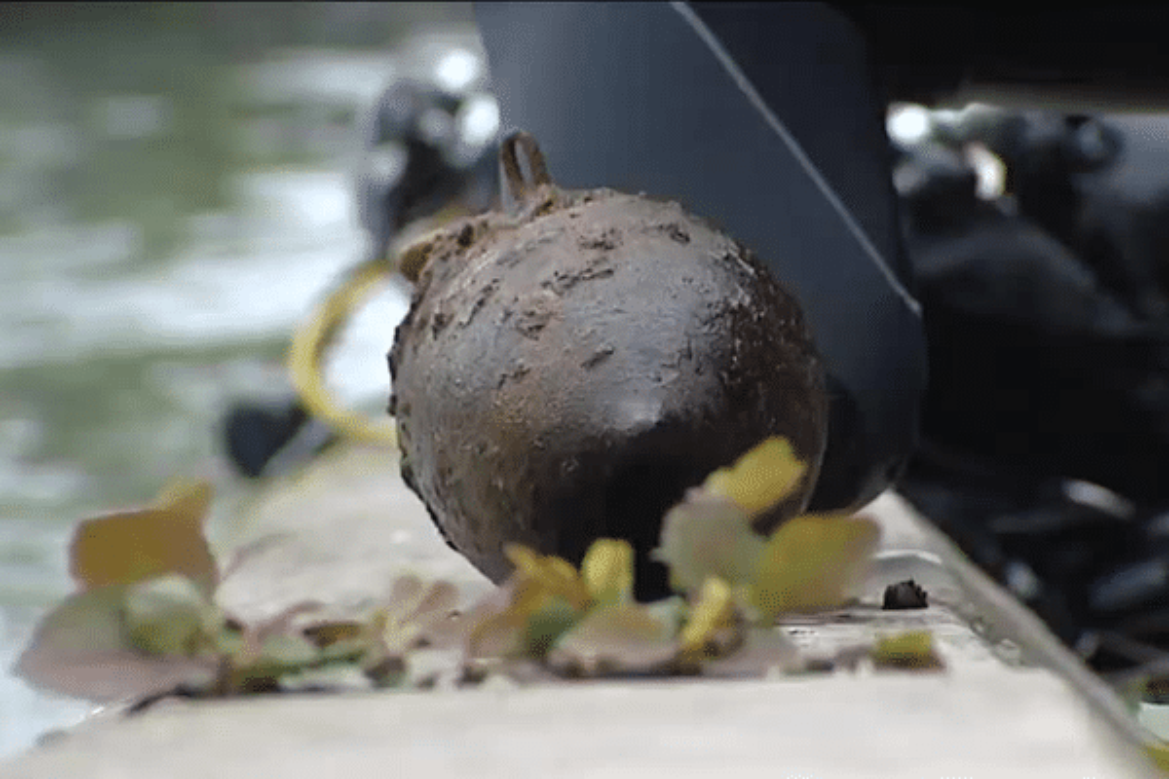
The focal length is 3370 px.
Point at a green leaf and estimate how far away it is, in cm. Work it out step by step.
Position in the image: (100, 653)
Endpoints: (34, 637), (211, 678)
Size in pixels = sqrt((211 - 34)**2 + (678 - 637)**2) = 182 px
Real size ~ 3.8 cm
Distance from the camera = focal length * real size / size in pixels = 3370 * 3.8 / 182 = 70.4 cm
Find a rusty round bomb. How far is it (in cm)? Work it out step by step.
Position in the image: (589, 370)
Endpoints: (394, 394), (811, 343)
Size in pixels = sqrt((811 - 394)**2 + (394 - 343)**2) = 420 px
Real size ~ 10.0 cm
Distance from the camera = focal length * real size / size in pixels = 3370 * 10.0 / 420 = 80.2 cm
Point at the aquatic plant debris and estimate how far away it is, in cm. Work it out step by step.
Position in the image: (491, 637)
Endpoints: (36, 637), (866, 561)
Size in pixels = sqrt((866 - 36)**2 + (637 - 561)**2) = 833 px
Real size ~ 17.7 cm
Distance from the camera = focal length * real size / size in pixels = 3370 * 17.7 / 833 = 71.6 cm
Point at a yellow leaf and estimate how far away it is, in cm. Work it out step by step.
Position in the image: (147, 542)
Endpoints: (71, 563), (201, 526)
Size in pixels = sqrt((201 - 71)**2 + (563 - 526)**2) = 135 px
Real size ~ 3.0 cm
Distance from the camera = focal length * real size / size in pixels = 3370 * 3.0 / 135 = 74.9 cm
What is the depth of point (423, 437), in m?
0.83
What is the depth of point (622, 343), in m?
0.79
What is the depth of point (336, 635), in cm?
74.1
